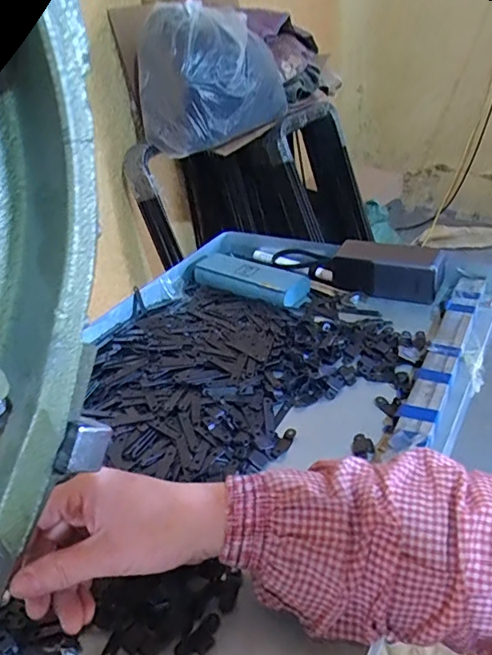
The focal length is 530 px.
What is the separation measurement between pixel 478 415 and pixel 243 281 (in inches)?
51.48

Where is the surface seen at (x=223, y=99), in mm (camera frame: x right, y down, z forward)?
(-55, -558, 1302)

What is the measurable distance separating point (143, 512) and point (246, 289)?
1.361ft

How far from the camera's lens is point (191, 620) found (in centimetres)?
34.2

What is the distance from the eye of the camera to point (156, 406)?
0.507 m

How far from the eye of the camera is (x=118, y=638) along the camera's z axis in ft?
1.114

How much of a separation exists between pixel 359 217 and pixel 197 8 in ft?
2.604

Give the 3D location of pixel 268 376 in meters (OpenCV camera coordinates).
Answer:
(0.023, 0.051, 0.537)

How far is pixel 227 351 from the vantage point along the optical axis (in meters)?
0.569

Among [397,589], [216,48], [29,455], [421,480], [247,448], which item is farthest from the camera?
[216,48]

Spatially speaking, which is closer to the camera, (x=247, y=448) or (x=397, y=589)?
(x=397, y=589)

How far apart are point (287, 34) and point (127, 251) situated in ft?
2.530

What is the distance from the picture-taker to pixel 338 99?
257.2 cm

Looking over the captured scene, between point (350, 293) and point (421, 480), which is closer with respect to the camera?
point (421, 480)

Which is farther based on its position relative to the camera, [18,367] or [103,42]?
[103,42]

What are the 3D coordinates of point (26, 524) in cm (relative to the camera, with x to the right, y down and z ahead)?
(-9.2, 8.3, 21.7)

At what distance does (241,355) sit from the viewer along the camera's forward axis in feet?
1.845

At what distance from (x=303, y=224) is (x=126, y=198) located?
0.541 metres

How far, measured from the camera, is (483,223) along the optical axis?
2.376m

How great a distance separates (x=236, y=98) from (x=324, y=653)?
1251 millimetres

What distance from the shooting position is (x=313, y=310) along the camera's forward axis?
2.145 feet

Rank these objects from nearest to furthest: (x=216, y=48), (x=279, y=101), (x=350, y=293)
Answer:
1. (x=350, y=293)
2. (x=216, y=48)
3. (x=279, y=101)

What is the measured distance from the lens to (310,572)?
303 millimetres
